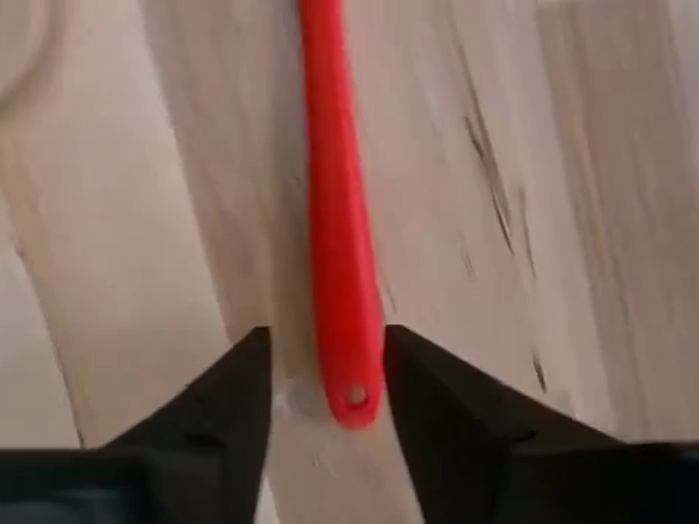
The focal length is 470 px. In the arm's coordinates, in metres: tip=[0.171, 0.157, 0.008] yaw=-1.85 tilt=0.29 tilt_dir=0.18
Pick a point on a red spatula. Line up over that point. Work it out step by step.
Red spatula: pixel (335, 219)
Where the gripper would land: (337, 327)
Gap right in the image: about -0.001 m
Gap up in the image: about 0.029 m
Image right, in the arm's axes = (cos(yaw), sin(yaw)) = (cos(-1.85), sin(-1.85)) = (-0.276, -0.961)
Image up, in the arm's axes = (-sin(yaw), cos(yaw)) = (0.961, -0.276)
Move = gap right * image right + gap up * image up = -0.001 * (-0.276, -0.961) + 0.029 * (0.961, -0.276) = (0.028, -0.007) m
Target = tip + move = (0.171, 0.157) + (0.028, -0.007) = (0.199, 0.150) m
Distance to move = sqrt(0.028^2 + (-0.007)^2) = 0.029 m
Lined up before moving (within 0.02 m)? 0.029 >= 0.02, so no
